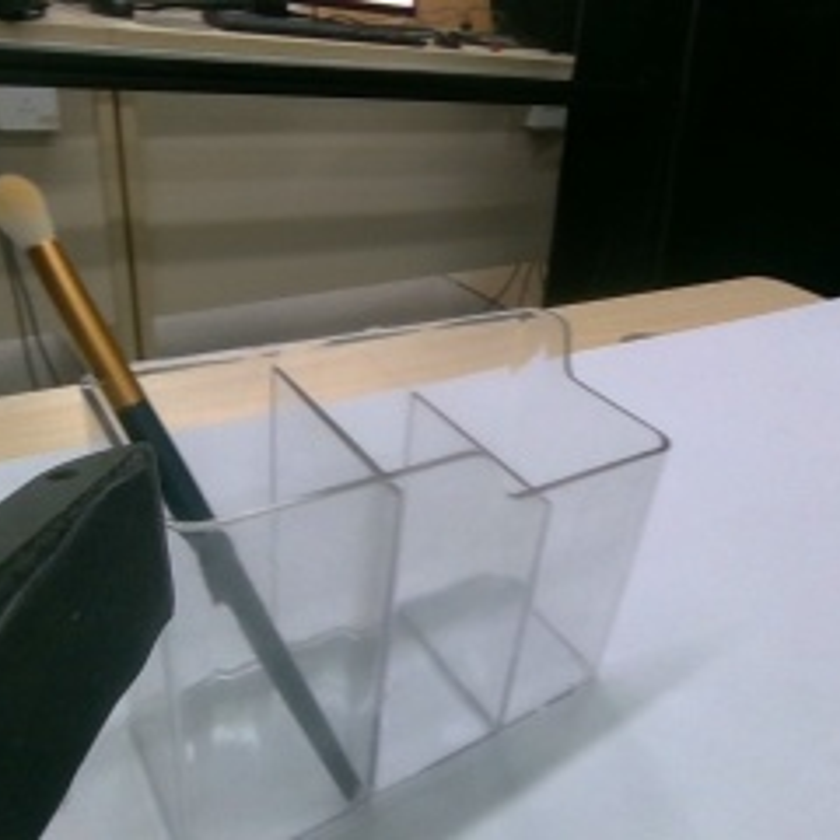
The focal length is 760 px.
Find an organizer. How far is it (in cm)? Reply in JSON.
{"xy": [428, 481], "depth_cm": 14.5}
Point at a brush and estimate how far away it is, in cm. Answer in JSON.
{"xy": [15, 204], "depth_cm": 14.2}
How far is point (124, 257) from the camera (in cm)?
135.8
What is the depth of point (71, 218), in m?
1.27
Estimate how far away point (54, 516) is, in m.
0.07
